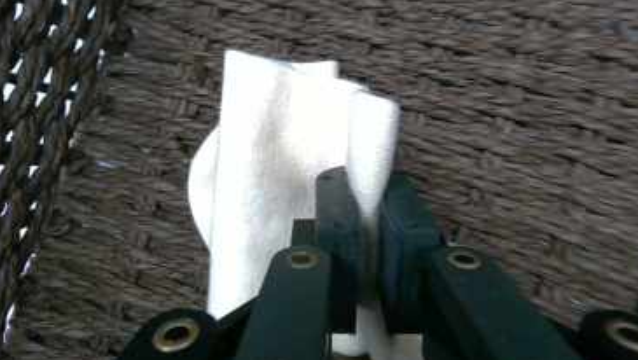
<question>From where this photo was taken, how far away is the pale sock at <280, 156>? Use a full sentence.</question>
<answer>The distance from the camera to the pale sock at <280, 156> comes out to 96 mm.</answer>
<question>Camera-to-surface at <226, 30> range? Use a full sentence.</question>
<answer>The surface at <226, 30> sits 130 mm from the camera.</answer>
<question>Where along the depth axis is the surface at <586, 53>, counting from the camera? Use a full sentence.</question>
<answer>The range from the camera to the surface at <586, 53> is 114 mm.</answer>
